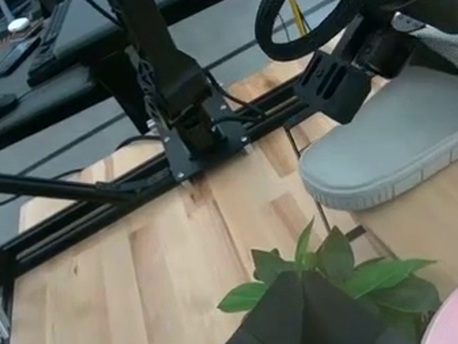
From the plant at (381, 282), is the gripper toward the left or right edge of the image? Answer in JSON.
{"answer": "left"}
With fingertips that can travel 14 cm in a straight line, would the gripper manage to reach the resting grey slide at (435, 113)? Answer in JSON.
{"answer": false}
To be placed on the plant at (381, 282), does the resting grey slide at (435, 113) have to go down or up in the frame? Answer in JSON.
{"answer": "down"}
